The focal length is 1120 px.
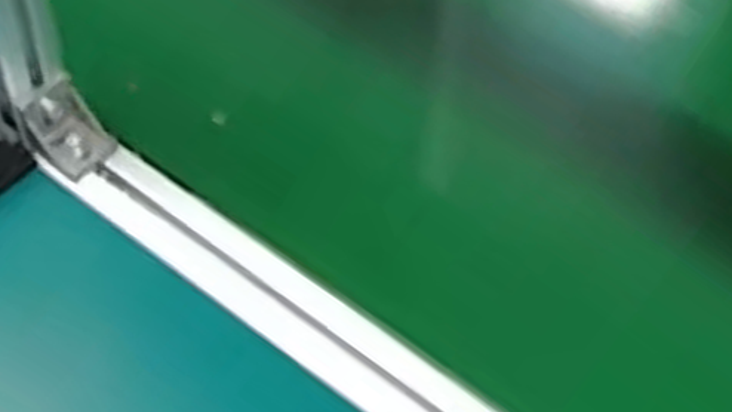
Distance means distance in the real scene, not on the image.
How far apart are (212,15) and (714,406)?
26.90 inches

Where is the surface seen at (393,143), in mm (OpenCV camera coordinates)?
(28, -65, 1160)

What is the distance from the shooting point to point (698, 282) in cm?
120.2

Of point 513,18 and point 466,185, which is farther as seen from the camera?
point 466,185

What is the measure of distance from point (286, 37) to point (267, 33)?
2.1cm

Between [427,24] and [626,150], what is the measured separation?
0.260 metres

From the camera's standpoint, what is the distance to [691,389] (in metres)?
1.230

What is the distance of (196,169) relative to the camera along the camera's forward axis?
109.6 centimetres

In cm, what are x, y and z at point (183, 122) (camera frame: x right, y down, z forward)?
(-17.1, -7.9, 105.2)

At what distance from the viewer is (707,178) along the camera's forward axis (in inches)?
46.06

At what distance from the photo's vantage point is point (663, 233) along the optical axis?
1202 mm

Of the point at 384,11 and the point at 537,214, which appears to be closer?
the point at 384,11

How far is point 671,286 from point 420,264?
0.895 ft

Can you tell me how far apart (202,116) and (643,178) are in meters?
0.470

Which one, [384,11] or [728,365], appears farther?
[728,365]

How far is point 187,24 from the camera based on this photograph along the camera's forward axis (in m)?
0.984

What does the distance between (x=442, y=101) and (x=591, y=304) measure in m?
0.291

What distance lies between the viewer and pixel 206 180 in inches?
43.58

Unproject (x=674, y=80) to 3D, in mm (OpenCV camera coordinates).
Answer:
(313, -127, 1128)

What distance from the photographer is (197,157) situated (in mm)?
1085

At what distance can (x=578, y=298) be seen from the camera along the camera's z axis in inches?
48.82
